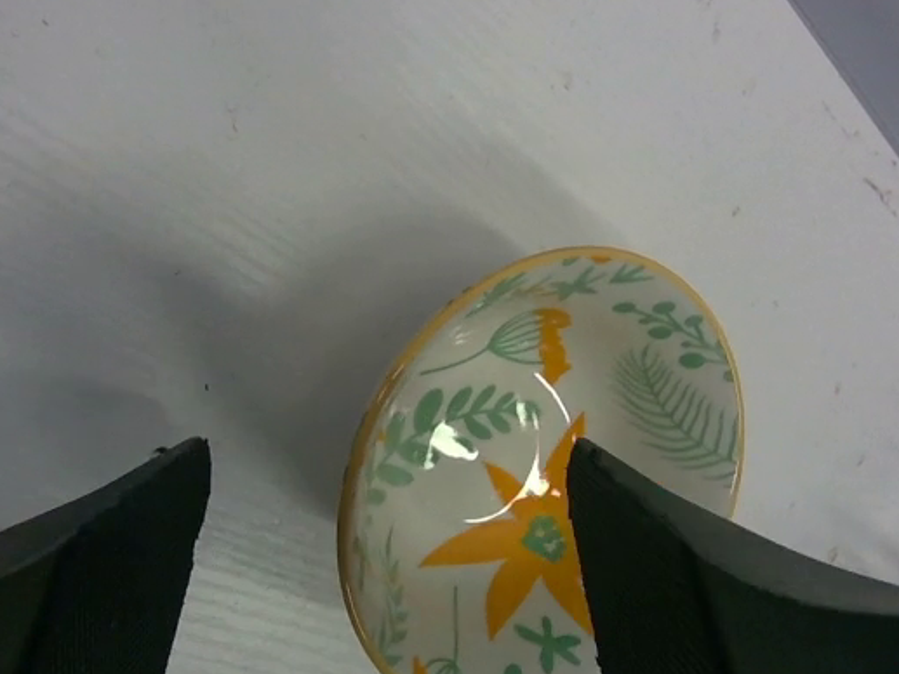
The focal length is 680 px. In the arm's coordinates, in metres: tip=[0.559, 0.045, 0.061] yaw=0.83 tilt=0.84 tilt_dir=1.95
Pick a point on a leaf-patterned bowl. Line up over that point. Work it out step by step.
Leaf-patterned bowl: pixel (583, 343)
Where the gripper would land: (313, 446)
Offset right in the image ≈ 0.072 m
Offset up in the image ≈ 0.029 m
Image right, in the arm's axes = (cos(yaw), sin(yaw)) = (cos(0.83), sin(0.83)) = (0.675, 0.738)
Image up, in the arm's axes = (-sin(yaw), cos(yaw)) = (-0.738, 0.675)
Move = offset right × image right + offset up × image up = 0.072 × (0.675, 0.738) + 0.029 × (-0.738, 0.675) = (0.027, 0.073) m
Target = tip + move = (0.559, 0.045) + (0.027, 0.073) = (0.586, 0.118) m
Length of the move = √(0.027² + 0.073²) = 0.078 m
Lined up before moving (within 0.02 m)? 0.078 ≥ 0.02, so no
